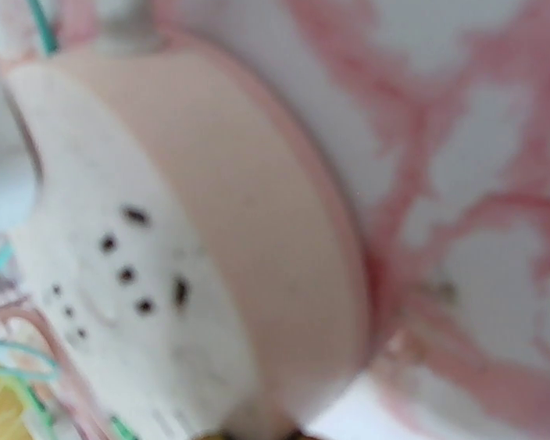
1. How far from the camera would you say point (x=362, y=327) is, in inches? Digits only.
3.5
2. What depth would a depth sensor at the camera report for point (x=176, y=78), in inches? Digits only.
3.1
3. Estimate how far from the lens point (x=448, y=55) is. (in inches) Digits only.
2.5
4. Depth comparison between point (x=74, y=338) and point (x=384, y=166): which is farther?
point (x=74, y=338)
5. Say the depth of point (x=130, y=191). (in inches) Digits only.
3.0
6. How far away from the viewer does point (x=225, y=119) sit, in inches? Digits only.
3.0
